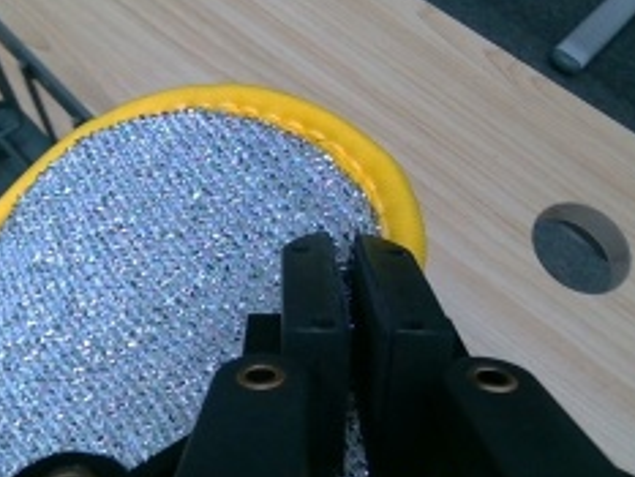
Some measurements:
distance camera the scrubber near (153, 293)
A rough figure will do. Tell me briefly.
Depth: 12 cm.

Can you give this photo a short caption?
Gripper over a sparkly pad with yellow trim

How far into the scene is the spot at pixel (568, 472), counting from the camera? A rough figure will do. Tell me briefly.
Around 6 cm.

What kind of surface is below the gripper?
A light wood-grain tabletop

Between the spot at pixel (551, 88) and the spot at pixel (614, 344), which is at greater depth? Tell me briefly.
The spot at pixel (551, 88), I'd say.

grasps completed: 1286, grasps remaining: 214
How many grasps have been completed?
1286 grasps

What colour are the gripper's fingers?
The gripper's fingers are black.

